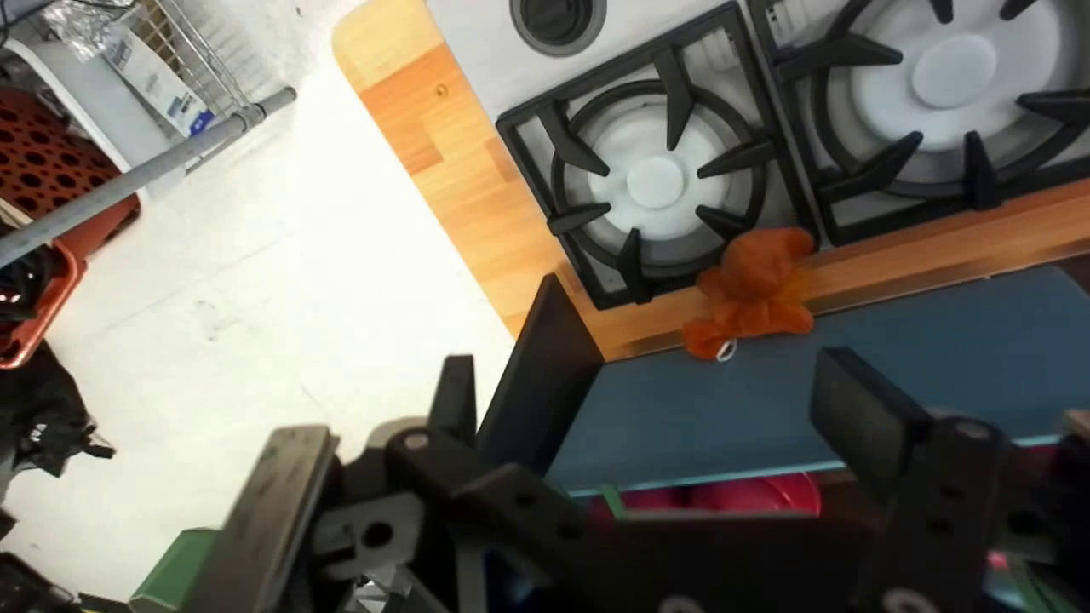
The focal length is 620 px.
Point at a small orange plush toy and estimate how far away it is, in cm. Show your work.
Position in the image: (753, 293)
Edges: (748, 232), (748, 337)
Apparent span = 337 - 232 = 105 px
Actual span: about 5.4 cm
Distance from the camera = focal length * actual span / apparent span = 620 * 5.4 / 105 = 31.9 cm
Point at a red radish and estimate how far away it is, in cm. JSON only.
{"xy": [749, 494], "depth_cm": 27.7}
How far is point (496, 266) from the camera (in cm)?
43.5
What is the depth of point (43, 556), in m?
2.709
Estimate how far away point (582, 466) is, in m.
0.320
